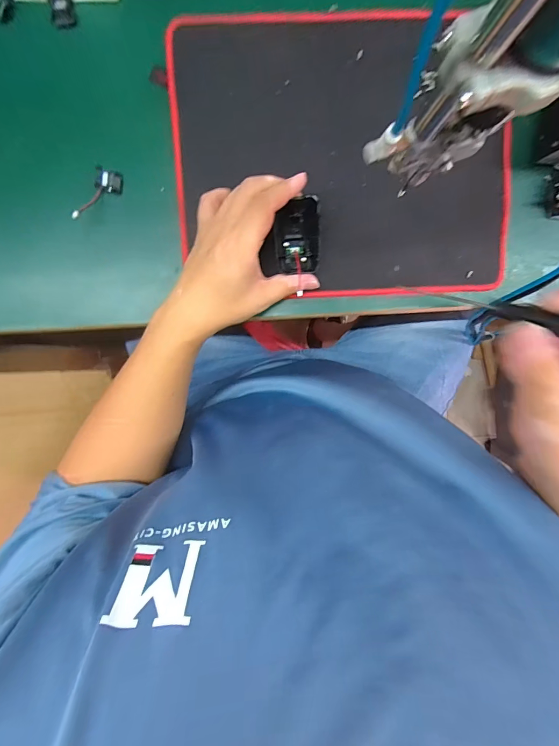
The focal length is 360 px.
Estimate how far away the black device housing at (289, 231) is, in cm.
35.7
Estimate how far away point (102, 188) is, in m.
0.35
